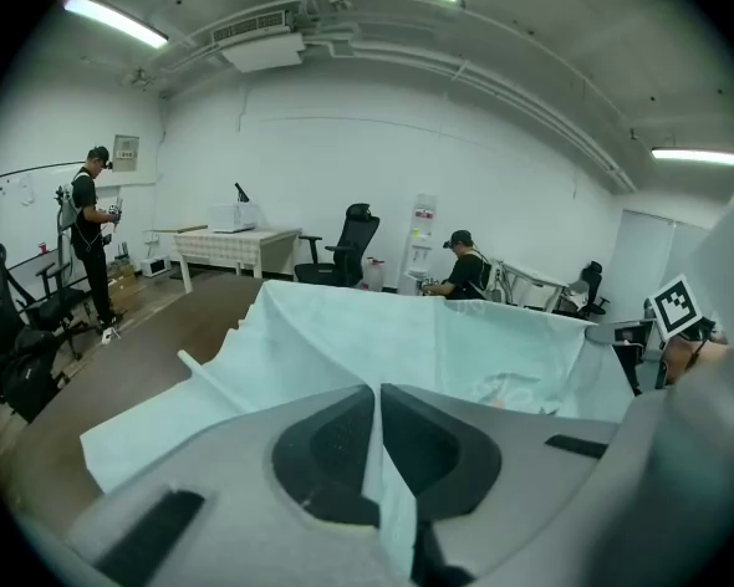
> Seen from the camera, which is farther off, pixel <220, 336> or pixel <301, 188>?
pixel <301, 188>
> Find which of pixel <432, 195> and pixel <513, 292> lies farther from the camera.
pixel <513, 292>
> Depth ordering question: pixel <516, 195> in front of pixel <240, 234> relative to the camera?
no
